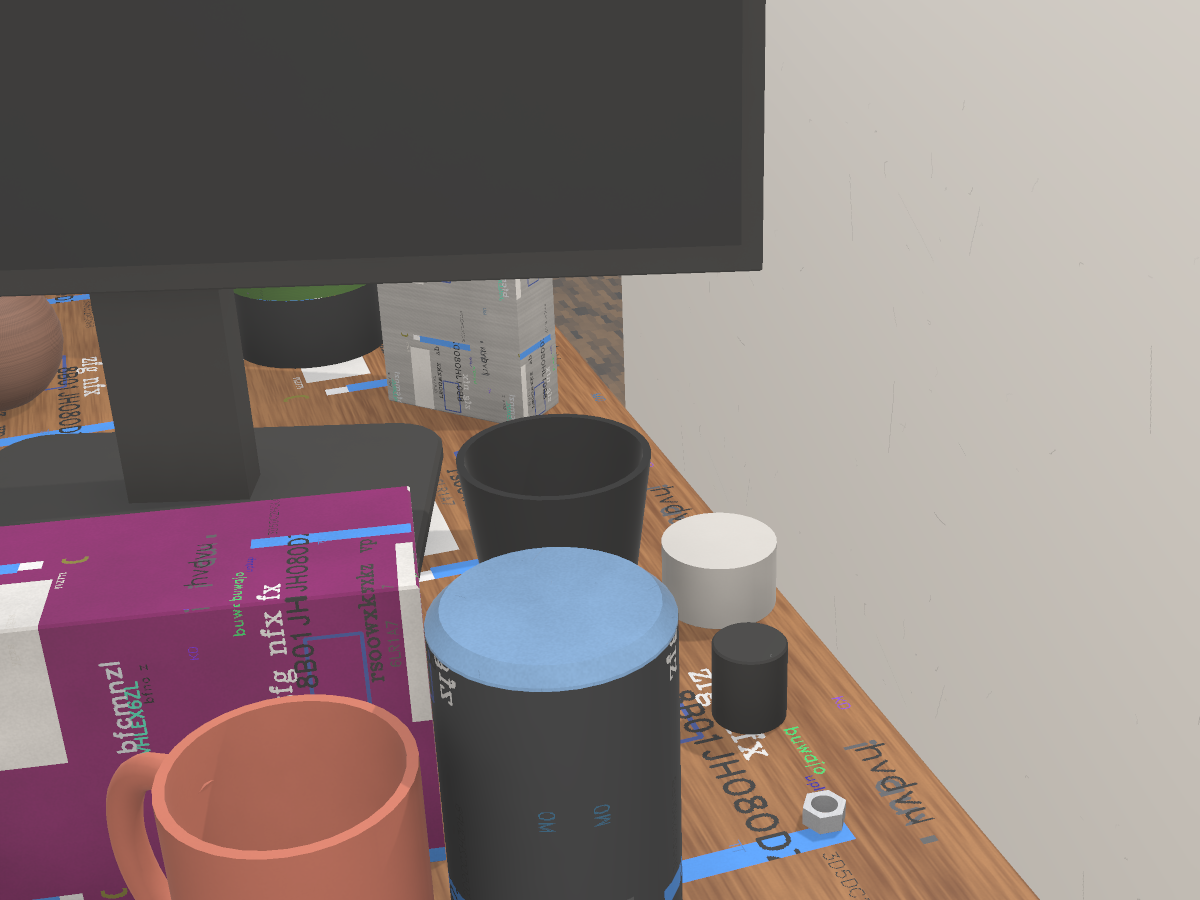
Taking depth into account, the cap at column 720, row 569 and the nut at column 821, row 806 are 4.6 inches apart.
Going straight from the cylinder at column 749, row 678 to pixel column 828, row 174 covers 20.0 inches.
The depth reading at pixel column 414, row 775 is 15.0 inches.
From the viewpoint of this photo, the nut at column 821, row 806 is 20.1 inches away.
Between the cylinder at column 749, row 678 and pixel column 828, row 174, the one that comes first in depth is the cylinder at column 749, row 678.
